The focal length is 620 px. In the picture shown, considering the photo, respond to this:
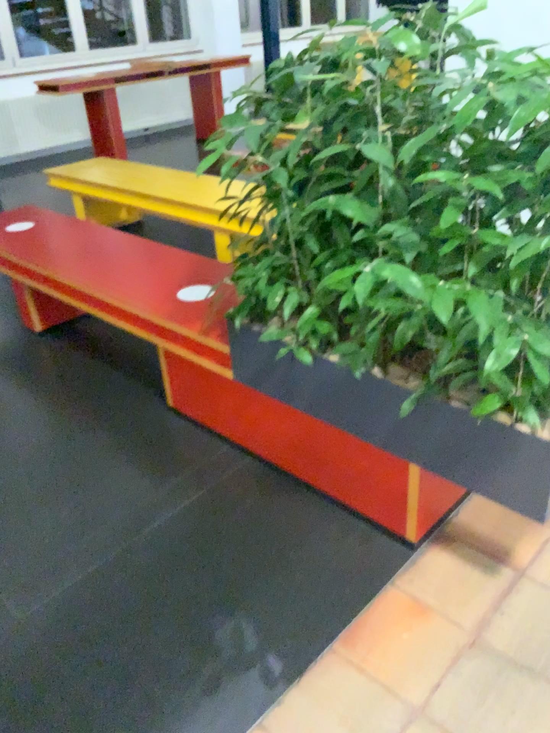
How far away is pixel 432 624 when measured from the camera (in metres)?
1.52

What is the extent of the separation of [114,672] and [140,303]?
1.27 meters

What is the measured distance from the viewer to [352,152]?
4.80 feet

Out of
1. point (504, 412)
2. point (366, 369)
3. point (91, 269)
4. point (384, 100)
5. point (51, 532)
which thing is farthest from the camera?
point (91, 269)

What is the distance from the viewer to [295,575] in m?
1.68

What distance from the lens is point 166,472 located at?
2105 millimetres

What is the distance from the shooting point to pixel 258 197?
1744 mm

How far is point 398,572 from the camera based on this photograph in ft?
5.47

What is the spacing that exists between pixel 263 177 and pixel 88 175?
9.89 ft

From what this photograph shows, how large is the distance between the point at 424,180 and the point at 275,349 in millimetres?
696

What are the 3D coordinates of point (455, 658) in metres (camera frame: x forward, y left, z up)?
(1.44, -0.42, -0.70)

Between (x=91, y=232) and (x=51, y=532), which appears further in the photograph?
(x=91, y=232)

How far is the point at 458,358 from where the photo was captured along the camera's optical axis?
1.34 m

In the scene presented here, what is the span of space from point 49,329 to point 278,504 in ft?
5.87

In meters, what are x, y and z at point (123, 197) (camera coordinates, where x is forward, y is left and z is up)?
(3.85, 0.94, 1.00)

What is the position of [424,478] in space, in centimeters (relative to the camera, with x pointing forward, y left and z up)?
(163, -40, -32)

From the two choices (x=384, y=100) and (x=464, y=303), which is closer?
(x=464, y=303)

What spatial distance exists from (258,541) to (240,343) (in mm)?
587

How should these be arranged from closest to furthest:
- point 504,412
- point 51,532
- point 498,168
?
point 498,168, point 504,412, point 51,532

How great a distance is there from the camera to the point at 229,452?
2170 mm

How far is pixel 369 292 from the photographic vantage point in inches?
46.8

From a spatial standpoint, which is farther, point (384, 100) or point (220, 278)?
point (220, 278)

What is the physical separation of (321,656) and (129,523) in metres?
0.73
